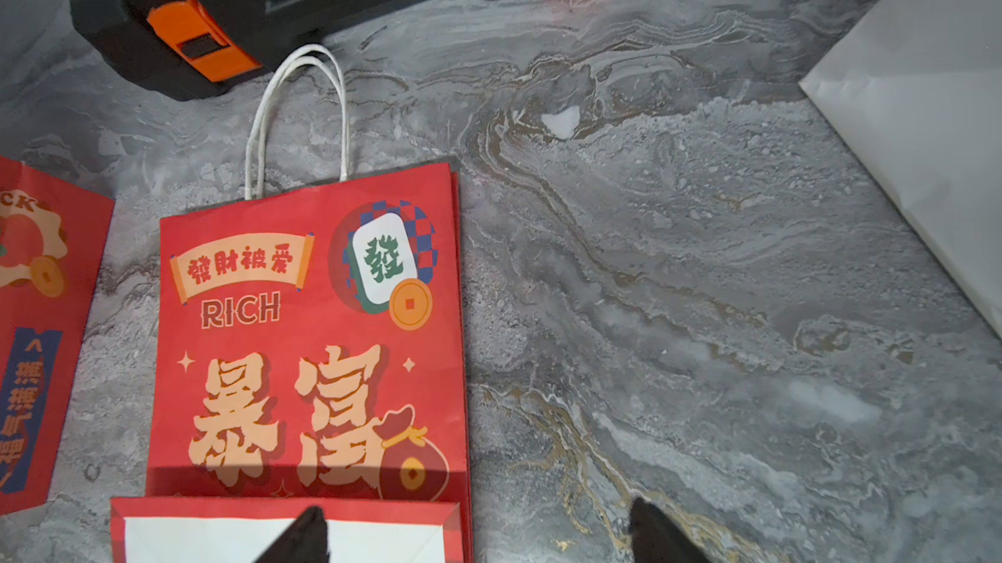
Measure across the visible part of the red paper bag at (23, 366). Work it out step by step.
Real size ≈ 21.2 cm
Opposite edges: (23, 165), (23, 508)
Apparent size = 508 - 165 = 343 px
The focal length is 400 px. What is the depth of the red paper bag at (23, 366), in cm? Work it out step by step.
Distance = focal length * real size / apparent size = 400 * 21.2 / 343 = 24.7 cm
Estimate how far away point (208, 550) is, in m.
0.22
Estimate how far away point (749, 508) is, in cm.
17.4
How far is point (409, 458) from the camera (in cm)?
20.9
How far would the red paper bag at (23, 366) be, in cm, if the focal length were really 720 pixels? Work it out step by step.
Distance = focal length * real size / apparent size = 720 * 21.2 / 343 = 44.5 cm
